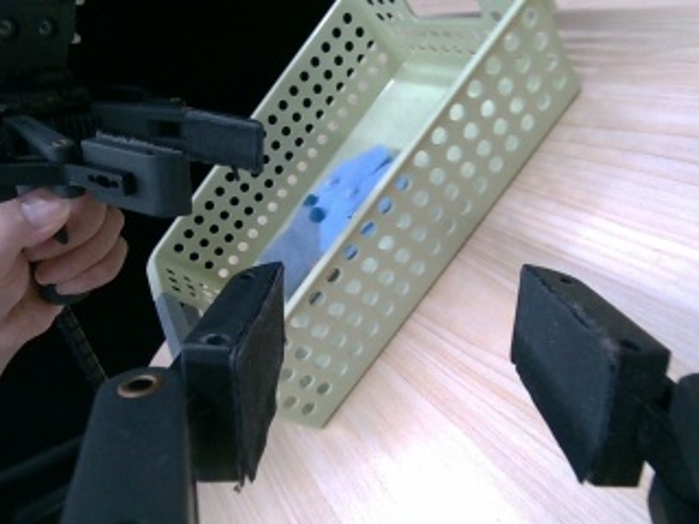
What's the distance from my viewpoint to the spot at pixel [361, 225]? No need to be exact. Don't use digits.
Nine inches

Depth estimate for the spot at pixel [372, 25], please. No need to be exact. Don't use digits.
Sixteen inches

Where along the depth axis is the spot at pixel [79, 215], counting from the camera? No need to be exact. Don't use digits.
Nine inches

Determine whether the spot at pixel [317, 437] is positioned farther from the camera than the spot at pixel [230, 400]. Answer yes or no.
Yes

